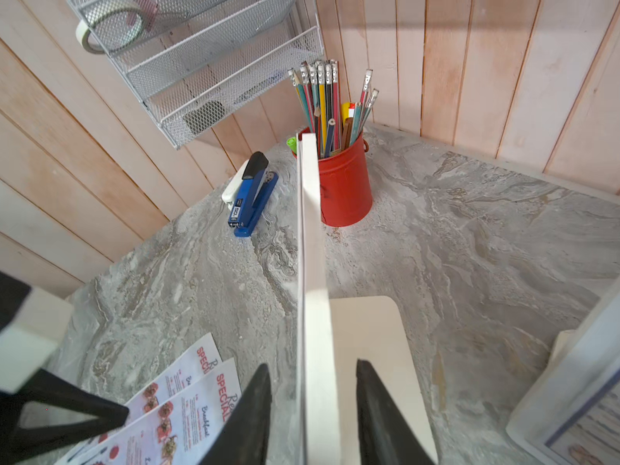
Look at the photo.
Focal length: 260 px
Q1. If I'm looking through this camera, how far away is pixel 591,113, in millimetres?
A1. 295 millimetres.

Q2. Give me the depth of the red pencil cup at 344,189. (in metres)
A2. 0.347 metres.

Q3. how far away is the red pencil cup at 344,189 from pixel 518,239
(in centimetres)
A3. 21.2 centimetres.

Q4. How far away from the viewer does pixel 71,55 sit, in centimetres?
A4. 41.1 centimetres.

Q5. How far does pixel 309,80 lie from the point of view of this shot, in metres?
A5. 0.312 metres.

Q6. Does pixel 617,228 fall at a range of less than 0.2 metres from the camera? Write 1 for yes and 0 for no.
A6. 0

